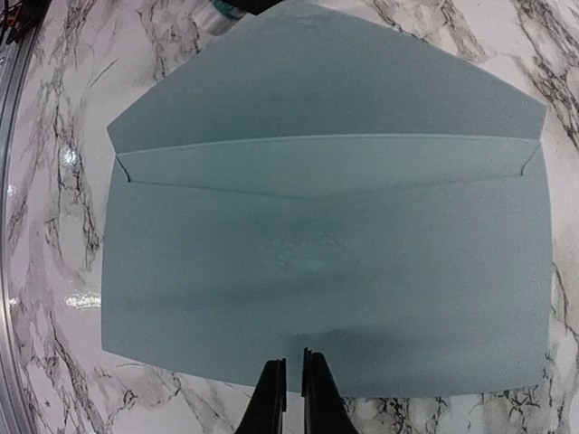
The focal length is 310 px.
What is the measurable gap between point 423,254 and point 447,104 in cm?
6.1

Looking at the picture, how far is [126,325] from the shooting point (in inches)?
5.58

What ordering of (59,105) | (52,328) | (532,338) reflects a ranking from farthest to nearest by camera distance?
(59,105) → (52,328) → (532,338)

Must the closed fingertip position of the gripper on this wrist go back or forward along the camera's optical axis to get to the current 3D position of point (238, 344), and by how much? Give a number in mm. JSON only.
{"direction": "forward", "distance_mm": 34}

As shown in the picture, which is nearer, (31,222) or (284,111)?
(284,111)

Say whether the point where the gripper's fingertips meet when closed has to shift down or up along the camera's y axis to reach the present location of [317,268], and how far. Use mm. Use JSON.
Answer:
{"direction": "up", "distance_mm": 30}

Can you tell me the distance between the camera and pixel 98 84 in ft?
0.57

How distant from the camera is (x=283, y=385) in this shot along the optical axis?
8.3cm

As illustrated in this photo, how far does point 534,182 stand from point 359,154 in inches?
3.25

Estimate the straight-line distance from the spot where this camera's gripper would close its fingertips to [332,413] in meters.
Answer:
0.03

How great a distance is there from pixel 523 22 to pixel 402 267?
0.16 metres

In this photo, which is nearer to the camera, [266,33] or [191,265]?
[266,33]

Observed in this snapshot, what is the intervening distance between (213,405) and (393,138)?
0.479 ft

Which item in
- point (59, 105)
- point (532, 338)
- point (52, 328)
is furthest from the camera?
point (59, 105)

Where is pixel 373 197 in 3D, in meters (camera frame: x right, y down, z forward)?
(0.037, -0.007, 0.123)

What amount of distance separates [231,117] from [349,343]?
0.11m

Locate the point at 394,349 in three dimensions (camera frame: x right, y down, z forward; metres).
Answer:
(0.045, 0.054, 0.113)

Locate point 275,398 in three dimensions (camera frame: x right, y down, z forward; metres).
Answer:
(-0.002, 0.047, 0.072)

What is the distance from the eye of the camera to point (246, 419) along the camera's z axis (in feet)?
0.21

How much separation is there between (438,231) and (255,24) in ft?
0.35

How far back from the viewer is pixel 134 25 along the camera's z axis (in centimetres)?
17.7

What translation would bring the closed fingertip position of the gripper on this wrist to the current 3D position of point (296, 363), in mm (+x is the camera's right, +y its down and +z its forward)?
(5, 10, 27)

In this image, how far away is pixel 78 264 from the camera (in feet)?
0.51

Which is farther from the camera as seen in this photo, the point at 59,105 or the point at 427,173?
the point at 59,105

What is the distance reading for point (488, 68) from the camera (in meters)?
0.12

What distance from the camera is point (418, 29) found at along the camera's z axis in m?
0.13

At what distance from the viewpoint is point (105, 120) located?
6.55 inches
